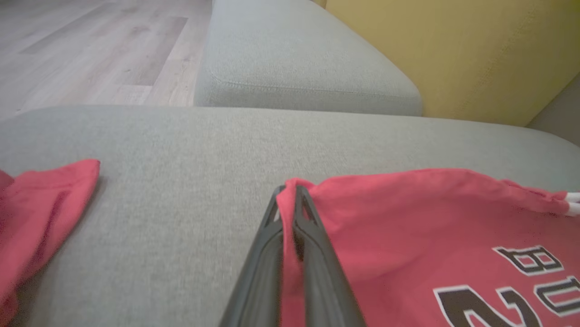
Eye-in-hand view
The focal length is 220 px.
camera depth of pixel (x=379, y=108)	52.4 cm
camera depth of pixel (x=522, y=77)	46.8 cm
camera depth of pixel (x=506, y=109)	53.2 cm
